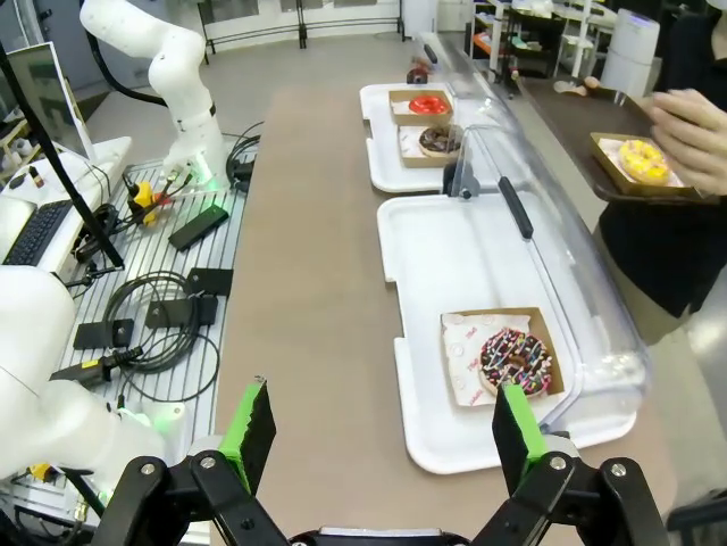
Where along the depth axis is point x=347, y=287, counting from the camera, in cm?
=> 61.9 centimetres
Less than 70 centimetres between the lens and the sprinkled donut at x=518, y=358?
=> yes
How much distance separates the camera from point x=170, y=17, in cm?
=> 326.6 centimetres
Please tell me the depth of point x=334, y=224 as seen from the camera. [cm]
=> 70.7 centimetres
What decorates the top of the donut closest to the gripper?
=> It has dark icing scattered with colourful sprinkles.
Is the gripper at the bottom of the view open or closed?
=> The gripper is open, with its two fingers spread wide apart.
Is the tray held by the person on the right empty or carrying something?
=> Carrying a boxed donut
